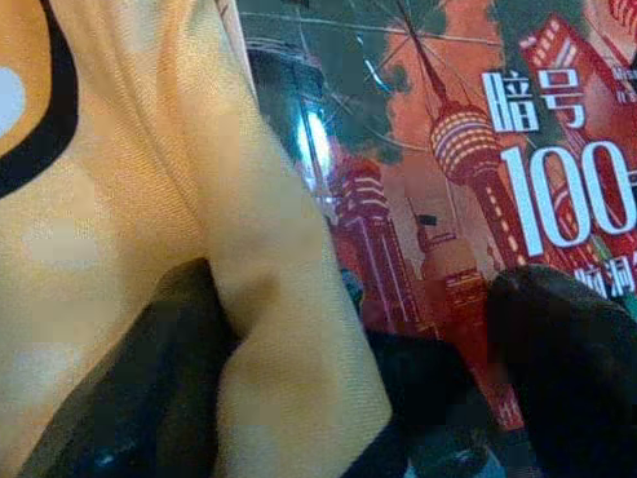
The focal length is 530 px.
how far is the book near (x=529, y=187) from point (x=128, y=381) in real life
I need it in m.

0.090

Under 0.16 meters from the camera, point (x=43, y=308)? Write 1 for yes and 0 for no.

1

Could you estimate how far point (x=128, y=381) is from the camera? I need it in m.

0.064

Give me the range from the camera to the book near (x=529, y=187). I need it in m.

0.113

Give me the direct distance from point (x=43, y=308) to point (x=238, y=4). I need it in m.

0.065

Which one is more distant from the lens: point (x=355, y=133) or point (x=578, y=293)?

point (x=355, y=133)

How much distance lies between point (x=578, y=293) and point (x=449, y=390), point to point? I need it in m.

0.031

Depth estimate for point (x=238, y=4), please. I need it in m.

0.097

